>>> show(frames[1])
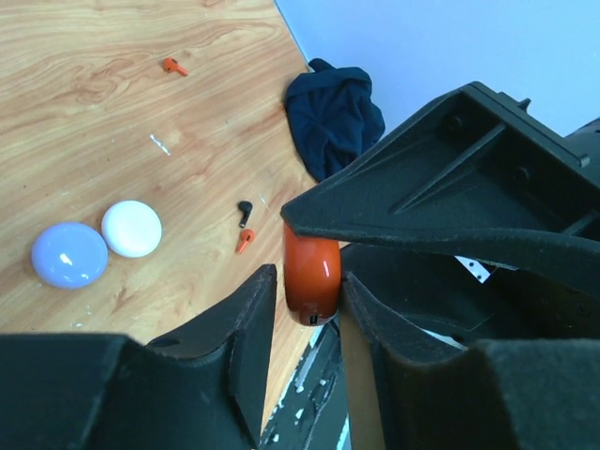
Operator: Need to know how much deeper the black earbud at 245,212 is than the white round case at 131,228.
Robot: 0.128 m
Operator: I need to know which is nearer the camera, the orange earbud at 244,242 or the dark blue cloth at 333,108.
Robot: the orange earbud
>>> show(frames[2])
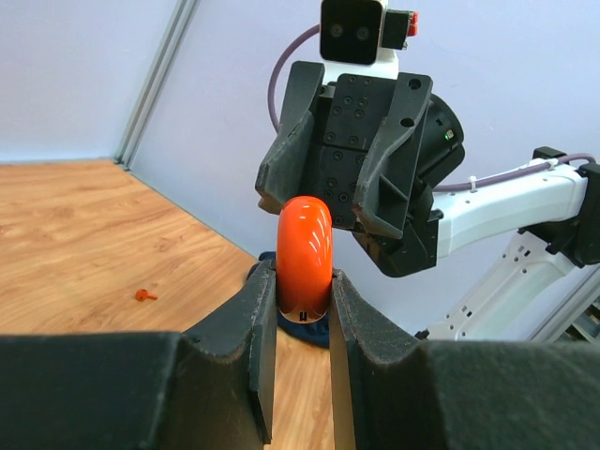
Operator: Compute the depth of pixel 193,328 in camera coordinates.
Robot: 0.084 m
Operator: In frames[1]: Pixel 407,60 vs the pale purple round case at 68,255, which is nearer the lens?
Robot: the pale purple round case at 68,255
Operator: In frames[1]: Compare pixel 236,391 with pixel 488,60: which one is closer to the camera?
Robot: pixel 236,391
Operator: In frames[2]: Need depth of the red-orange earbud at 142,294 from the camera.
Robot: 0.497 m
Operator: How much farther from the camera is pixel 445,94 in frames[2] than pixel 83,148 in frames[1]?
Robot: 0.406 m
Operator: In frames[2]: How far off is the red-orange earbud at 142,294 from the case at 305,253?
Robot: 0.443 m
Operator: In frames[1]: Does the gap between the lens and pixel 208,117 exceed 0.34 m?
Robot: yep
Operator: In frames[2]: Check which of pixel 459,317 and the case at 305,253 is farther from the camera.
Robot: pixel 459,317
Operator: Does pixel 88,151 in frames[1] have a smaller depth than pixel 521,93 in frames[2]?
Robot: yep
